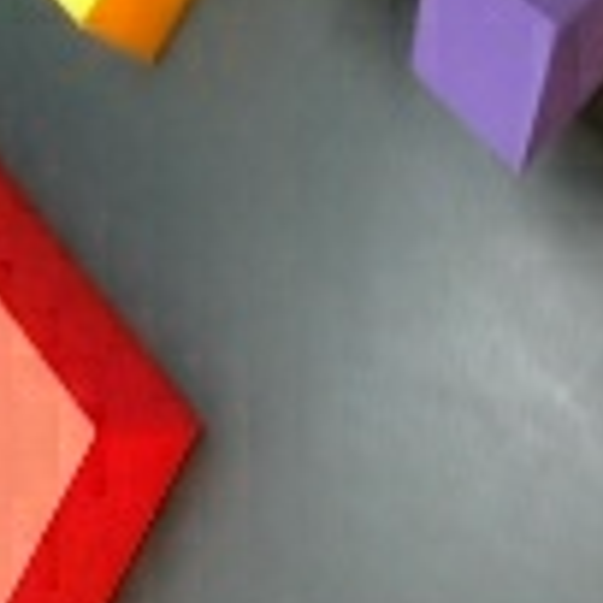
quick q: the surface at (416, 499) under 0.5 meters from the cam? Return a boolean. true
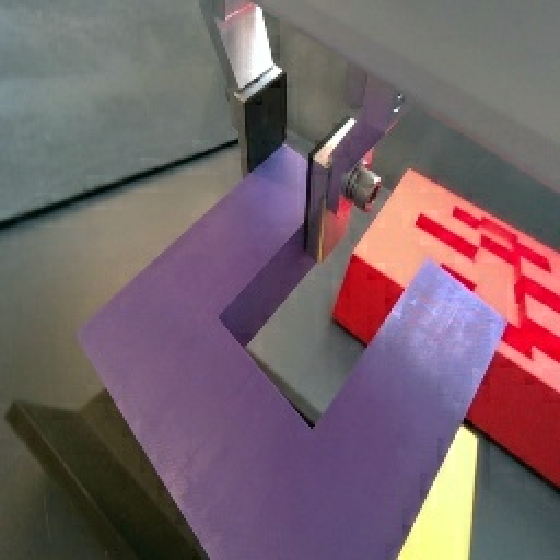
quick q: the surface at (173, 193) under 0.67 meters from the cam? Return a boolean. true
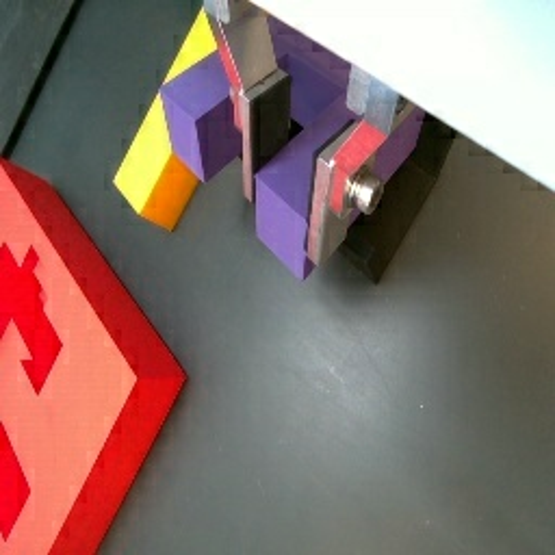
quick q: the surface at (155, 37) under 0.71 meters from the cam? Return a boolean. true
